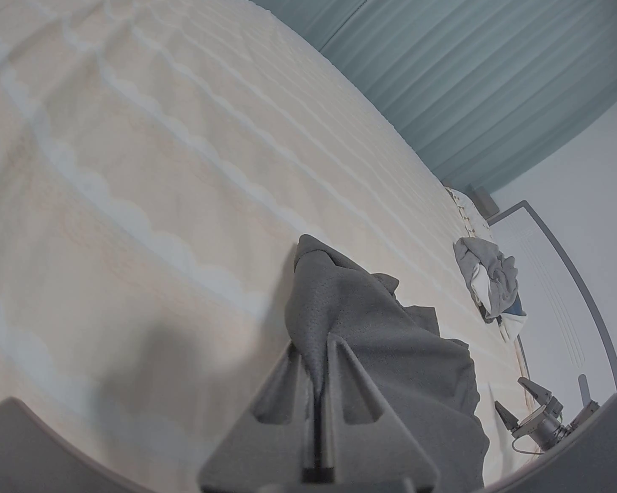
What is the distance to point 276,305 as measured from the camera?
13.0cm

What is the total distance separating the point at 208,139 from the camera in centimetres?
15.0

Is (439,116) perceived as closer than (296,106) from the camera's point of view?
No

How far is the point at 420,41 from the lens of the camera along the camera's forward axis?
0.910 meters

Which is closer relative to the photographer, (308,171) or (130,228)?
(130,228)

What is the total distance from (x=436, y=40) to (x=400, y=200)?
1398 mm

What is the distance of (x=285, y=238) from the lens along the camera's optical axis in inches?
6.26

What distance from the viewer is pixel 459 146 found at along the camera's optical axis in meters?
1.314

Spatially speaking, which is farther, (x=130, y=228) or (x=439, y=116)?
(x=439, y=116)

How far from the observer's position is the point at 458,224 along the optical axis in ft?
2.833

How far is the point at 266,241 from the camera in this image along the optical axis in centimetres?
14.6

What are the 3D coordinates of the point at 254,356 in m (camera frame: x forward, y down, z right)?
(0.107, 0.057, -0.028)

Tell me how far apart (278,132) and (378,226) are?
166mm

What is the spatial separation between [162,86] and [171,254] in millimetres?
152

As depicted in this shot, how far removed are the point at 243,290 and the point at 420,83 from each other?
1.645 m

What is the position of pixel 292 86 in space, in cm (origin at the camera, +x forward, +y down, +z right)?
(32.0, -27.3, -2.9)

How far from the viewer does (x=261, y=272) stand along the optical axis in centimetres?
13.3

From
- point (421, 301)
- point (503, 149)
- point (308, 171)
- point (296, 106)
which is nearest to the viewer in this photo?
point (308, 171)

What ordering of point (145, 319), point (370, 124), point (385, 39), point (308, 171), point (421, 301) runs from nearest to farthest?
point (145, 319) → point (308, 171) → point (421, 301) → point (370, 124) → point (385, 39)

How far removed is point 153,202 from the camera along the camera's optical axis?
0.343 feet

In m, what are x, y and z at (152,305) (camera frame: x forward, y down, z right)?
(0.086, 0.027, -0.070)

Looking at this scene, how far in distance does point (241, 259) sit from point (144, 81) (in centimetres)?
17.0

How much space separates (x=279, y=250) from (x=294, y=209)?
0.045m
